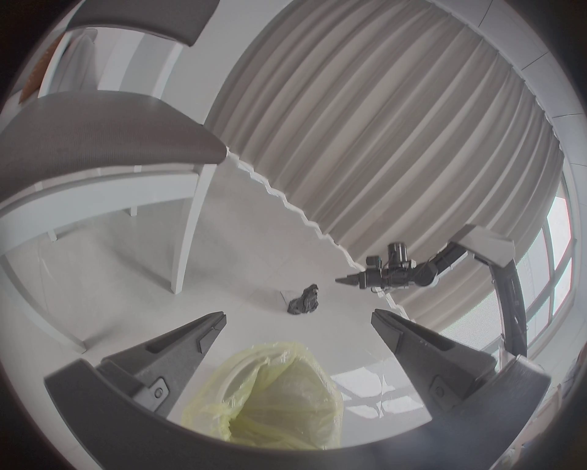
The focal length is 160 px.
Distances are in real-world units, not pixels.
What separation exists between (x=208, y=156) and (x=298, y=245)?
0.878 metres

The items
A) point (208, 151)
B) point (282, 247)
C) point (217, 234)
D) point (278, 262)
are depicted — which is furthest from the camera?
point (282, 247)

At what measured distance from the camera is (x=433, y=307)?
1.063 metres

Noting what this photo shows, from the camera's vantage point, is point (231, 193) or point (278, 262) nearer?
point (278, 262)

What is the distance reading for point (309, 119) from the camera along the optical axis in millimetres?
1123

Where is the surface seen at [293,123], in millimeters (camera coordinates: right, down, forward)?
(6, -966, 1190)

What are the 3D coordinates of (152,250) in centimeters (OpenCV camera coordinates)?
(-48.2, 5.0, 43.2)

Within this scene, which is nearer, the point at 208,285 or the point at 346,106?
the point at 208,285

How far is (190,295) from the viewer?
0.428 meters

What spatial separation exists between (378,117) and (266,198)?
1092mm

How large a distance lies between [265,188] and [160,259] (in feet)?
3.625

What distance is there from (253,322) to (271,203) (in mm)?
940

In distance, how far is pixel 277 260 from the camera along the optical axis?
0.801 metres

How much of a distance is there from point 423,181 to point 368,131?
1.852ft

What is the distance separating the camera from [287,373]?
255 millimetres

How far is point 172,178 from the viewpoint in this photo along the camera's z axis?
17.6cm

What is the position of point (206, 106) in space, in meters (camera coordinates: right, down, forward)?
(-0.956, -1.433, 1.304)

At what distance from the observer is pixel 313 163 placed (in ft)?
3.940

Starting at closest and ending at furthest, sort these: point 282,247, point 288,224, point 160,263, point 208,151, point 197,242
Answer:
1. point 208,151
2. point 160,263
3. point 197,242
4. point 282,247
5. point 288,224

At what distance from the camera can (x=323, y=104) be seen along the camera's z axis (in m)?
1.030

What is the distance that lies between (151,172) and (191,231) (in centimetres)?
16.2

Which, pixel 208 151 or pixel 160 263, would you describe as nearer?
pixel 208 151

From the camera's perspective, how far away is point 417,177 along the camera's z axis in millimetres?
969
